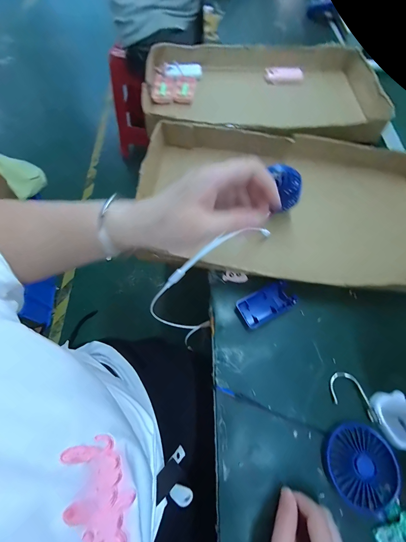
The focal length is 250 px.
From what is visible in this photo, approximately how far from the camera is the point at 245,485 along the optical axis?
0.304 metres

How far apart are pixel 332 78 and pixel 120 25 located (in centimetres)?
86.4

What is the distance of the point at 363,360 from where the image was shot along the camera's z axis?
0.381m

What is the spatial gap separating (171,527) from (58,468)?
0.348 metres

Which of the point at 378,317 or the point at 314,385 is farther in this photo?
the point at 378,317

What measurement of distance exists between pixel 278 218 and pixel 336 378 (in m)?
0.271

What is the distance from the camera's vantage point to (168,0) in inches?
36.09

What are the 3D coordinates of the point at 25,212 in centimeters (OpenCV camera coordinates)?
(-19.8, -6.5, 27.9)

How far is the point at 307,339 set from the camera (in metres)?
0.382

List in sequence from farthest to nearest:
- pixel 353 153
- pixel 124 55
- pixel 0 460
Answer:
1. pixel 124 55
2. pixel 353 153
3. pixel 0 460

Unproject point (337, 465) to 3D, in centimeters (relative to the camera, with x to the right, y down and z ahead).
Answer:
(16.4, 23.7, 30.4)

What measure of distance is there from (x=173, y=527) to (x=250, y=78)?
0.938 meters

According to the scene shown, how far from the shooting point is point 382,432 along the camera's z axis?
32.5cm

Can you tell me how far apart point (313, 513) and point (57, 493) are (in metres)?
0.260

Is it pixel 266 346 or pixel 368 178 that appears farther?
pixel 368 178

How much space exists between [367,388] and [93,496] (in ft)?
1.175

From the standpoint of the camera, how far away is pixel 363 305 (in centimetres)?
41.3

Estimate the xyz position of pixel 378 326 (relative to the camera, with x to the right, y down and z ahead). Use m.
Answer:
(0.285, 0.090, 0.404)

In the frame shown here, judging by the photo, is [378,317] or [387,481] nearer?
[387,481]

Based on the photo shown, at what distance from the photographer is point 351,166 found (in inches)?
19.80

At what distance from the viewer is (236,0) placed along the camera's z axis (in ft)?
3.313

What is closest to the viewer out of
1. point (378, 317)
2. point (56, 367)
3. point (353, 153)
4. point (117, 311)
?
point (56, 367)

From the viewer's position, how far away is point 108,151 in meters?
1.491
